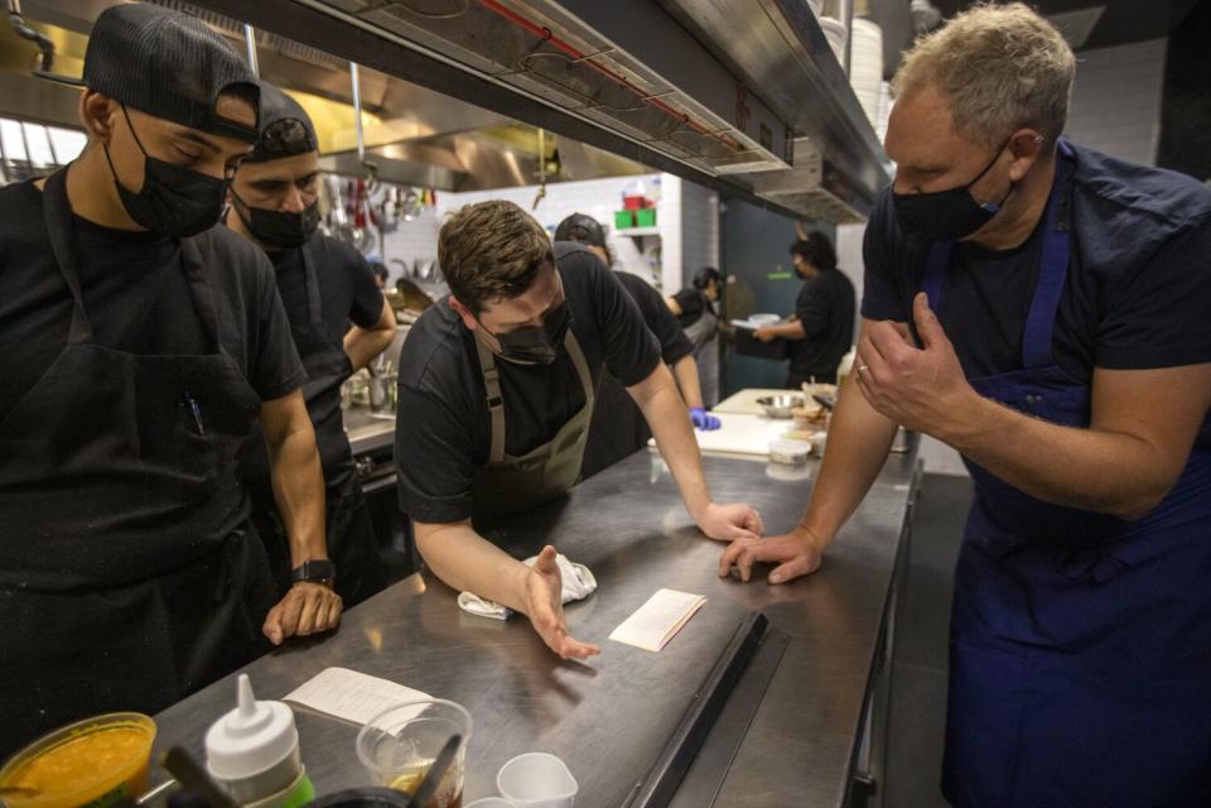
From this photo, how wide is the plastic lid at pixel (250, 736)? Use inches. 2.5 in
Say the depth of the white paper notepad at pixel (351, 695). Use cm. 75.3 cm
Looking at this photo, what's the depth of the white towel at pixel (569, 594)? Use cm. 91.4 cm
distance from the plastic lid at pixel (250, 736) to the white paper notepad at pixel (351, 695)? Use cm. 27.2 cm
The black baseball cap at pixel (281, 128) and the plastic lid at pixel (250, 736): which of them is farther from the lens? The black baseball cap
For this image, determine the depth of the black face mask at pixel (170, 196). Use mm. 832 mm
